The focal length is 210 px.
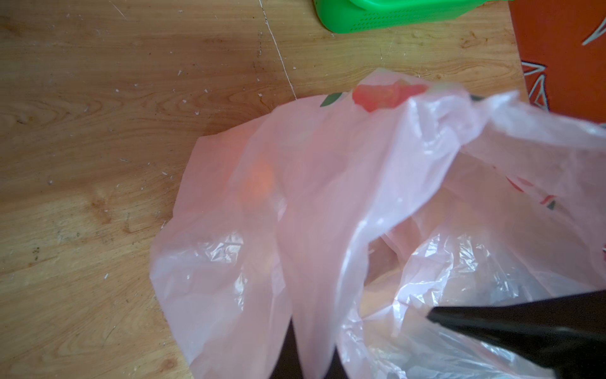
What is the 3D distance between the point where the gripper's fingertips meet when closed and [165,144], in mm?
232

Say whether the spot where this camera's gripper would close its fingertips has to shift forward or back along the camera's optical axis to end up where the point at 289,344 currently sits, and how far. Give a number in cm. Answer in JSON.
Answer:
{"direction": "back", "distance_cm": 2.9}

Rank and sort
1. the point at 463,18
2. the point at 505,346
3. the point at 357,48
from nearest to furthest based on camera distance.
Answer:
the point at 505,346 → the point at 357,48 → the point at 463,18

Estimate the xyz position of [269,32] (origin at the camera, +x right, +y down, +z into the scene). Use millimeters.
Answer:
(-49, -192, 286)

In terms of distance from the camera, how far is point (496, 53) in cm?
45.2

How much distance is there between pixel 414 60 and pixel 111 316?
1.742ft

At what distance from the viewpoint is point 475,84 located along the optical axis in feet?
1.389

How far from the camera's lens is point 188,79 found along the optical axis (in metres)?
0.250

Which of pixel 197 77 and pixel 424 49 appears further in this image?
pixel 424 49

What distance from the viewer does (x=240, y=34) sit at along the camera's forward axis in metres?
0.273

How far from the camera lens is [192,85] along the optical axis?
0.251 m

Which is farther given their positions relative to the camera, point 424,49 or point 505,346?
point 424,49

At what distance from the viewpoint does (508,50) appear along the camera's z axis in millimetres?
468

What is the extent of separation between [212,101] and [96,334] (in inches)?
10.10

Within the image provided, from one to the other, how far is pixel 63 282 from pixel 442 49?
61.9 centimetres

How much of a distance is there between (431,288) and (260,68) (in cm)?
31.8

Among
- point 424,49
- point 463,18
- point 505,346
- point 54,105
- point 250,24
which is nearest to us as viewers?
point 505,346

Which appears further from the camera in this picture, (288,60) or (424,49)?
(424,49)

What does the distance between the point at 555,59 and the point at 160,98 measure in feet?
2.619

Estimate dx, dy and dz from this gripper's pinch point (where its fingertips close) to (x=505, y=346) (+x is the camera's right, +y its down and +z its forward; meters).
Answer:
(0.130, 0.049, 0.043)

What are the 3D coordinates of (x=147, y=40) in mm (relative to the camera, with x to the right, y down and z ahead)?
(-178, -152, 238)

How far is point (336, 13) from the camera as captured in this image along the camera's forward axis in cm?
27.3

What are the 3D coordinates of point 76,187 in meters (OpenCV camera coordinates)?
(-0.229, 0.003, 0.211)

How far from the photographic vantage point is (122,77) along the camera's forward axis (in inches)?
9.00

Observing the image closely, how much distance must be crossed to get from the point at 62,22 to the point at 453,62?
56.5 cm

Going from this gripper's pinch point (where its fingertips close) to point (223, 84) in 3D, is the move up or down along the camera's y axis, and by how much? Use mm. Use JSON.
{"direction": "up", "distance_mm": 166}

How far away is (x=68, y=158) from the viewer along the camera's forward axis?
0.689ft
